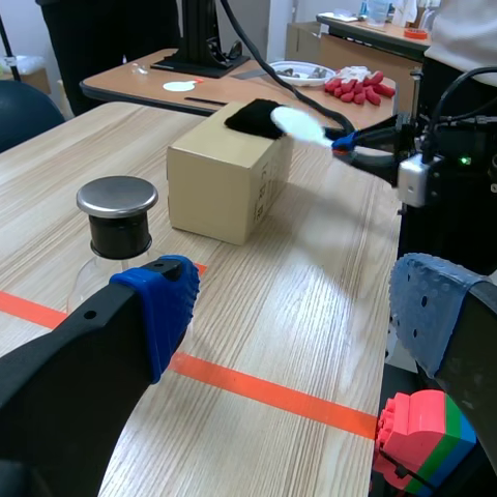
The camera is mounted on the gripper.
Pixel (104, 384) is 21.0cm above the table.
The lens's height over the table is 29.1cm.
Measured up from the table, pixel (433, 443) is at 3.6cm.
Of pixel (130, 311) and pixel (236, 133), pixel (236, 133) is lower.
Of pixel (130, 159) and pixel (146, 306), pixel (130, 159) is lower.
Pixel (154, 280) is 21.8cm above the table.
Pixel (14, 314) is 0.0cm above the table.
